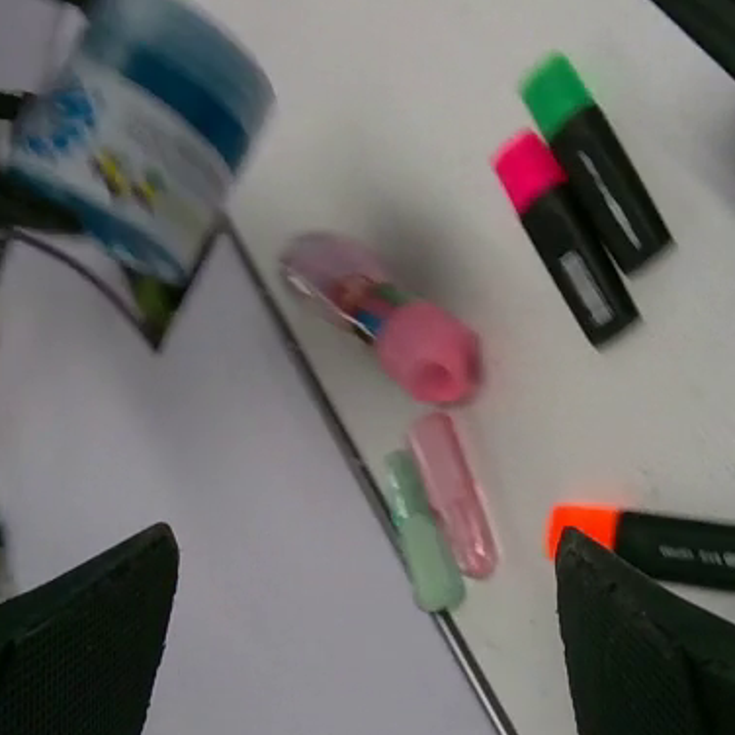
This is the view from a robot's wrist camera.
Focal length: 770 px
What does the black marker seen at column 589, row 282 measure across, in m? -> 0.023 metres.
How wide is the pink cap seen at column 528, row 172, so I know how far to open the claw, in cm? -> 2.5 centimetres.
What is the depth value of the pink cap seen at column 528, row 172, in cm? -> 34.2 centimetres.
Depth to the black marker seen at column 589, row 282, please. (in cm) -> 32.4 centimetres.
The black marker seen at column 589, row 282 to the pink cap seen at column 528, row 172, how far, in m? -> 0.061 metres.
